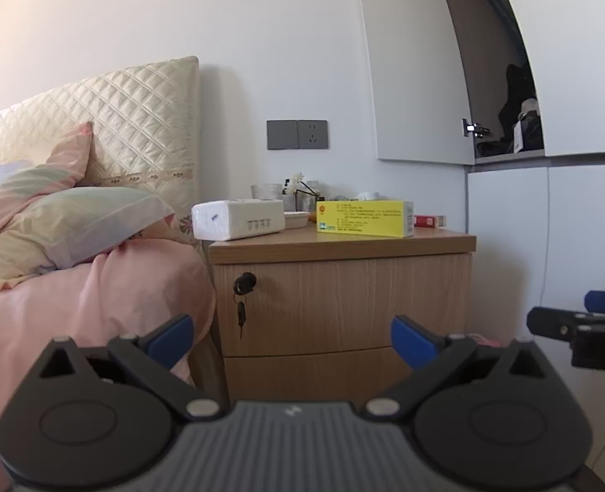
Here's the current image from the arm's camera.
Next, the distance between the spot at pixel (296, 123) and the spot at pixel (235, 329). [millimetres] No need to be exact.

621 millimetres.

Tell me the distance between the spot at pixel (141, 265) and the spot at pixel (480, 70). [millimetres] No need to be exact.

1170 millimetres.

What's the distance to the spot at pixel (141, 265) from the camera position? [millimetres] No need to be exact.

412 millimetres.

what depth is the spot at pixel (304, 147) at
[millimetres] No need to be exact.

837 millimetres.

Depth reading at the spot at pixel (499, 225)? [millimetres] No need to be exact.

757 millimetres.

